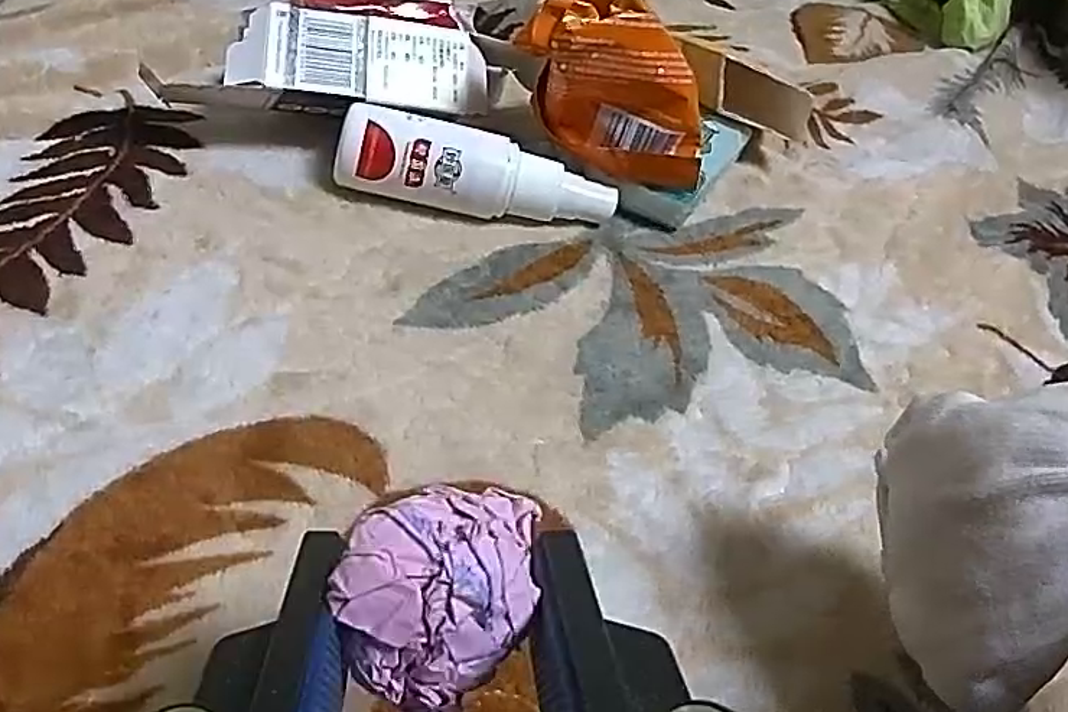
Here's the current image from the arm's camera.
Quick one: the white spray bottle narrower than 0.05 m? yep
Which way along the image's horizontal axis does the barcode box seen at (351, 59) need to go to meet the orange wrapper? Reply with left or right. right
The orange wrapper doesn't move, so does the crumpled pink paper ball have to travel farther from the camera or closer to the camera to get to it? farther
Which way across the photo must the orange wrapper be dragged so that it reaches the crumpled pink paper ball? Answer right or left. left
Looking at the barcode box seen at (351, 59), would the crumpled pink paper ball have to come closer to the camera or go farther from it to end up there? farther
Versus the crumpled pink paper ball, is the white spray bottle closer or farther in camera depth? farther
